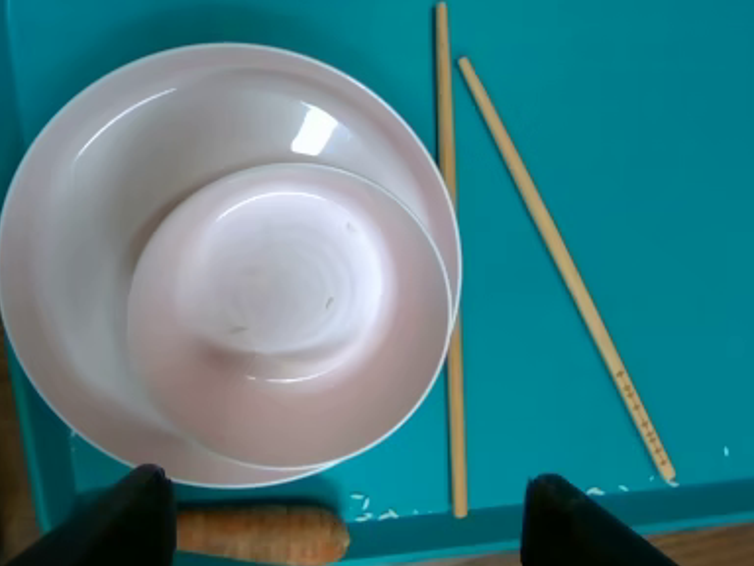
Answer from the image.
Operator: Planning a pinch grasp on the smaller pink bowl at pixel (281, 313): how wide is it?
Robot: Approx. 12.5 centimeters
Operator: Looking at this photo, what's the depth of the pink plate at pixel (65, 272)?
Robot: Approx. 25.6 centimeters
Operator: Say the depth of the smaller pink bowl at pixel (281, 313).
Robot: Approx. 28.1 centimeters
